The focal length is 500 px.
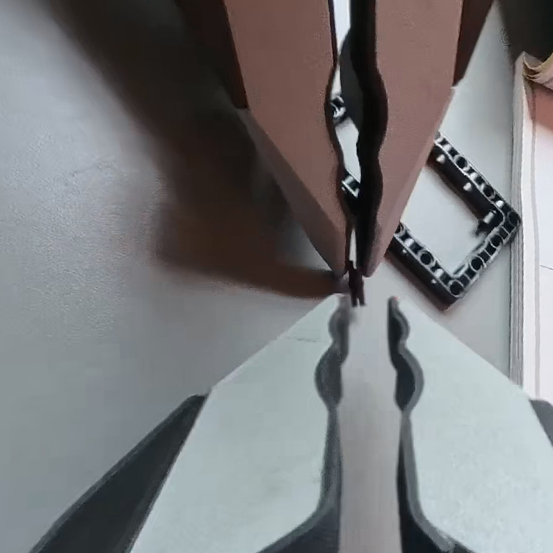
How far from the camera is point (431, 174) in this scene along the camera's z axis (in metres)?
0.208

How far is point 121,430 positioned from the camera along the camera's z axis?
0.472 ft

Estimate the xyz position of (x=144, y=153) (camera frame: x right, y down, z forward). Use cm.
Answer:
(-4.0, -3.8, 18.1)

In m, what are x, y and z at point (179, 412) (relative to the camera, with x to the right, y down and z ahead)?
(-0.017, 0.025, 0.094)

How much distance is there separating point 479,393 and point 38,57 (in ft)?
0.561

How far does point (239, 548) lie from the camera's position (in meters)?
0.065

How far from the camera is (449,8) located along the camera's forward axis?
0.135 metres

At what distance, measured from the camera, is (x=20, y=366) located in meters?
0.146

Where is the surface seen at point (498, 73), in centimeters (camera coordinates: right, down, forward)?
(10.9, -9.7, 24.4)

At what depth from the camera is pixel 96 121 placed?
0.597 feet

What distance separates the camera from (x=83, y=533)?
0.071 meters

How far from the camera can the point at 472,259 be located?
0.190 meters

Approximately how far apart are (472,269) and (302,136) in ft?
0.285

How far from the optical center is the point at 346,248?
16.4 centimetres
